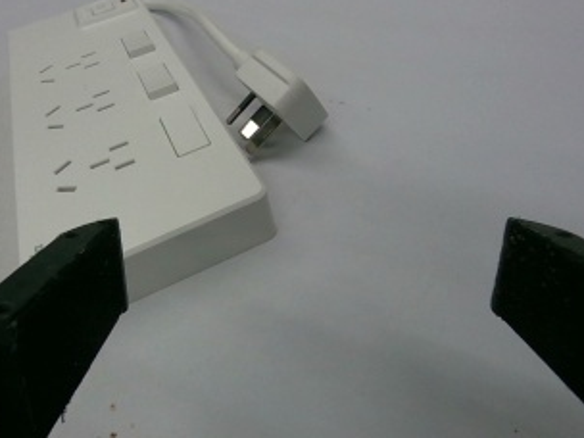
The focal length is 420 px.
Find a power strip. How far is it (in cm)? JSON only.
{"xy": [127, 154], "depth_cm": 16.4}
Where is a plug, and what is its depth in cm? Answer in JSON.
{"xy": [292, 106], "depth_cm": 16.8}
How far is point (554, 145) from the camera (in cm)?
17.0
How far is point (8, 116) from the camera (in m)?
0.24
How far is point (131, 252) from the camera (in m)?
0.14
